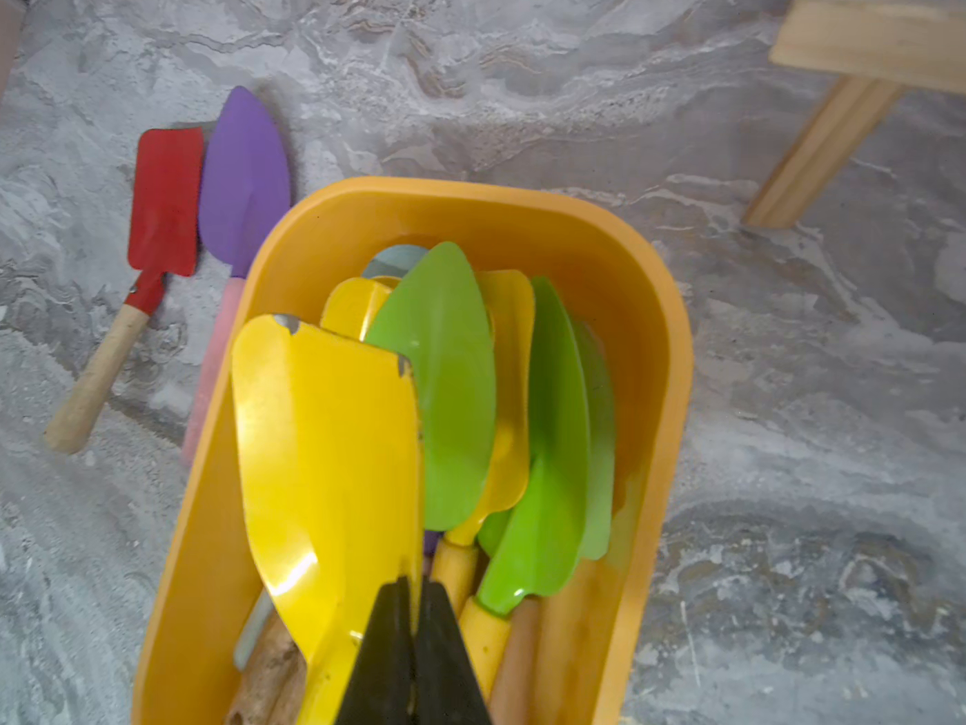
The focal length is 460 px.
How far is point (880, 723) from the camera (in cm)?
14.7
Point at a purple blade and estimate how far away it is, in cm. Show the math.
Position in the image: (245, 168)
Opposite edges: (234, 276), (258, 99)
Span in pixels = sqrt((258 - 234)^2 + (276 - 99)^2) = 179 px
Actual span ≈ 10.2 cm
Depth = focal length * actual span / span in pixels = 460 * 10.2 / 179 = 26.2 cm
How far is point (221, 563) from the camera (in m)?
0.203
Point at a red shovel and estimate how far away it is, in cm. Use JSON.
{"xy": [163, 223], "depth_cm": 31.0}
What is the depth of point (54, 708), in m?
0.292
